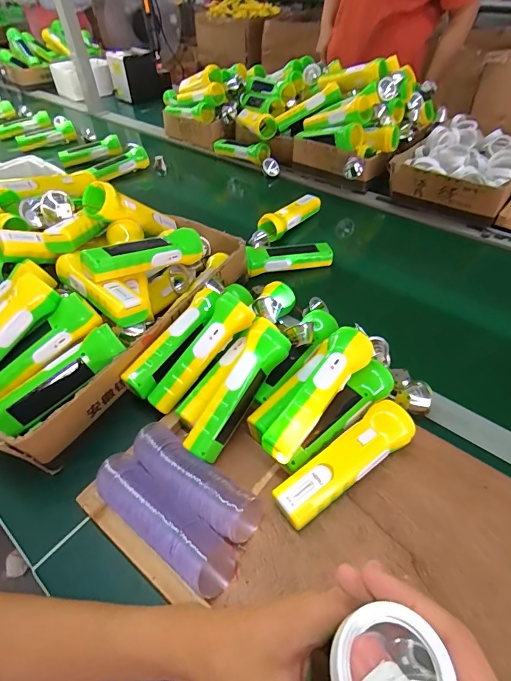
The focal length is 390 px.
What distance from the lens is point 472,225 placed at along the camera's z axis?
29.91 inches

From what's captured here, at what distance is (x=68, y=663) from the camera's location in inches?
10.79

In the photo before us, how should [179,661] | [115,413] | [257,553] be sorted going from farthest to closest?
[115,413] > [257,553] > [179,661]

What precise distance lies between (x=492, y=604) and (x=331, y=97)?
991 millimetres

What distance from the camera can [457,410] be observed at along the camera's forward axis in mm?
474

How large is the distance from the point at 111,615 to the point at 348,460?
24.1 cm

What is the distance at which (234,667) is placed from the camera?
0.235 meters

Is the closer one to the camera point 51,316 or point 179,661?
point 179,661

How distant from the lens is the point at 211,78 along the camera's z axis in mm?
1040

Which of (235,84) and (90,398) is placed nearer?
(90,398)

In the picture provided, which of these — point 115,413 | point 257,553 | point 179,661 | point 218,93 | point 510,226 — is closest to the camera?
point 179,661

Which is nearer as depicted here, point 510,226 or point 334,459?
point 334,459

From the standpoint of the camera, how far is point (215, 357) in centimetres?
47.8

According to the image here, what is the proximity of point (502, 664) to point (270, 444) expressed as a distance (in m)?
0.253

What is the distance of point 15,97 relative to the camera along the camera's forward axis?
5.415 ft

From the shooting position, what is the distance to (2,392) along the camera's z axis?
0.438 meters

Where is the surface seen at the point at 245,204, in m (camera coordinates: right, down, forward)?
(-0.027, -0.390, 1.110)

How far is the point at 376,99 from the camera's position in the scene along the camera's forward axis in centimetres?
82.1

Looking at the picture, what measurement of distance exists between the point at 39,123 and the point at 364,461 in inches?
54.89

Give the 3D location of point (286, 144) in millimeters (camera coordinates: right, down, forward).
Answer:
(76, -485, 957)

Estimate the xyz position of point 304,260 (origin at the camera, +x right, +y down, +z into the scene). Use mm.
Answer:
(85, -139, 675)

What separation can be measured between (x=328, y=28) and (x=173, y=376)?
1594 millimetres

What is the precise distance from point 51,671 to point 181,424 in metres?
0.239
